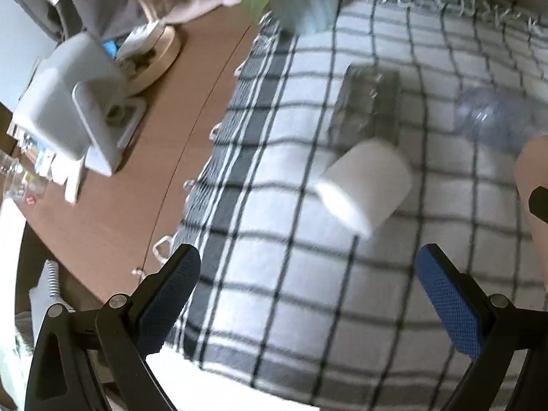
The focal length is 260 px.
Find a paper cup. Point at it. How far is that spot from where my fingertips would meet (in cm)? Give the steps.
Where the fingertips would meet: at (307, 239), depth ≈ 13.1 cm
Paper cup: at (362, 188), depth ≈ 19.4 cm
Forward = object depth - fingertip depth = 19.4 - 13.1 = 6.3 cm
Right of the fingertips ≈ 4.1 cm
Down from the fingertips ≈ -2.2 cm
Total distance = sqrt(forward^2 + right^2 + down^2) = sqrt(6.3^2 + 4.1^2 + (-2.2)^2) = 7.8 cm
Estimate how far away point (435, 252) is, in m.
0.094
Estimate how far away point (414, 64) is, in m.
0.314
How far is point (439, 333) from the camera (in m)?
0.184
